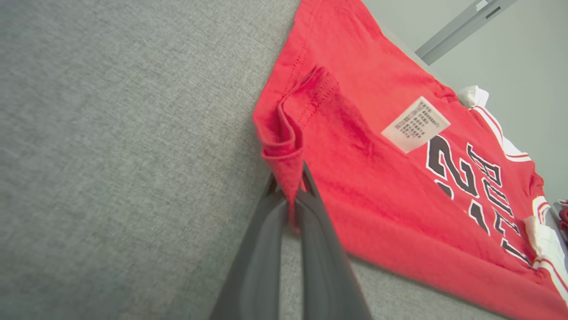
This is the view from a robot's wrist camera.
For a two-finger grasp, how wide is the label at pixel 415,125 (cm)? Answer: Best guess: 3.2 centimetres.
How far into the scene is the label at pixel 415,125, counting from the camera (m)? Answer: Looks like 0.134 metres.
